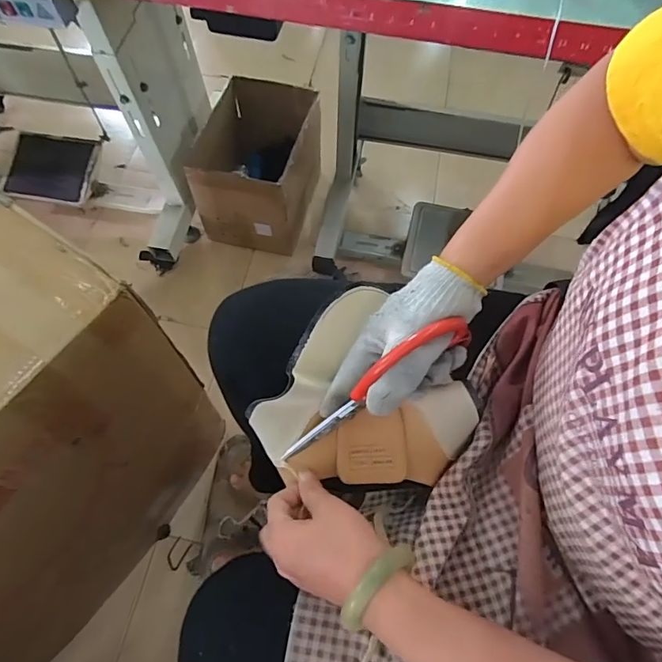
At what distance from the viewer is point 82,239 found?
126.2cm

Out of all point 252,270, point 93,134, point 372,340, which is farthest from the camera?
point 93,134

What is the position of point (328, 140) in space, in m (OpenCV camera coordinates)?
(-0.009, -0.534, 1.227)

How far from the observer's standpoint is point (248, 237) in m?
1.220

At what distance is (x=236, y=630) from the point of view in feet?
1.315

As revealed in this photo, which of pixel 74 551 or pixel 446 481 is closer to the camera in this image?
pixel 446 481

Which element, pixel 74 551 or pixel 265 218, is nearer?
pixel 74 551

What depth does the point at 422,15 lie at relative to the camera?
0.530 meters

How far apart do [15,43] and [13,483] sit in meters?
1.198

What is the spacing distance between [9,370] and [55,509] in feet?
0.788

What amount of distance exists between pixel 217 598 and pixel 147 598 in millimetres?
655

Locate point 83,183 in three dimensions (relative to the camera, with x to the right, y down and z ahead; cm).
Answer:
(-70.6, -42.3, 124.1)

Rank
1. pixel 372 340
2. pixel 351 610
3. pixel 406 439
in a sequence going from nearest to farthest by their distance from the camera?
pixel 351 610 → pixel 372 340 → pixel 406 439

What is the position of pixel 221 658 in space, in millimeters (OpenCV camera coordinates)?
(-94, 278, 379)

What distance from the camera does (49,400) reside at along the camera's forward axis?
0.493 meters

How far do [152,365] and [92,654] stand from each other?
2.180ft

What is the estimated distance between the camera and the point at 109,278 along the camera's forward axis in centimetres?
50.7

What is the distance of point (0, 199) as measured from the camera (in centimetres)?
55.7

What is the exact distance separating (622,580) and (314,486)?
0.706 feet

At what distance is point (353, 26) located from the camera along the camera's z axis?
55.5cm

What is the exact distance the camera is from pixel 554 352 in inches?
12.38

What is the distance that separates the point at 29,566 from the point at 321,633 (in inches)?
19.95

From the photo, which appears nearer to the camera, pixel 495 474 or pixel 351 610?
pixel 351 610
